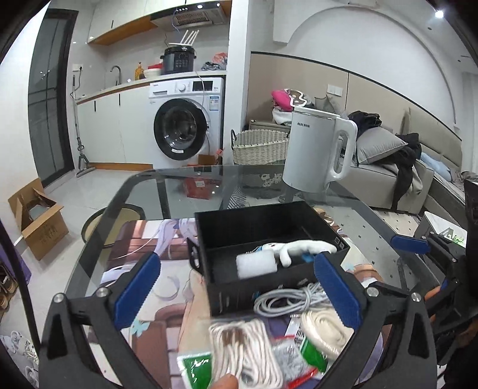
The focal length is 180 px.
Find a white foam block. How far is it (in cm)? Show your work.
Position in the image: (256, 264)
Edges: (236, 267), (275, 260)
Span in pixels = √((275 - 236)² + (267 - 260)²) = 40 px
Real span ≈ 3.7 cm
Depth = focal length × real span / span in pixels = 180 × 3.7 / 40 = 16.6 cm
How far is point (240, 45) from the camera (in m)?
0.975
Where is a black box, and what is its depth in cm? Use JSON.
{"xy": [228, 234], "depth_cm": 27.1}
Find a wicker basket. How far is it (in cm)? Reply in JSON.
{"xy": [257, 146], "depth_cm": 105.9}
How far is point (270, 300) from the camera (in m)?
0.183
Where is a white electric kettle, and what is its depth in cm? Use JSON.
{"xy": [316, 131], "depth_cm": 40.4}
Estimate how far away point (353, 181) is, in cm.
112.7
